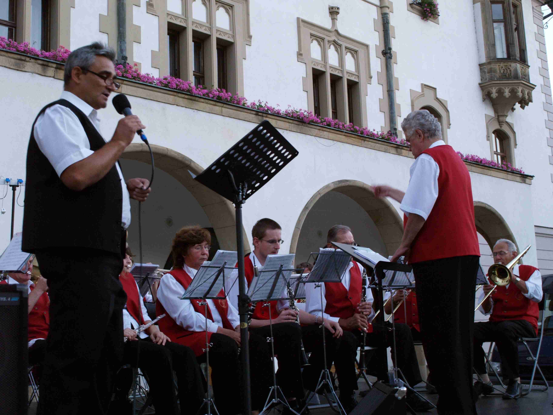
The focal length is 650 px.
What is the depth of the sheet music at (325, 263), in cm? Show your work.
Edges: (305, 282), (350, 256)
Real size ≈ 43.2 cm
Size in the image = √((350 − 305)² + (282 − 256)²) = 52 px
Depth = focal length × real size / size in the image = 650 × 43.2 / 52 = 540.0 cm
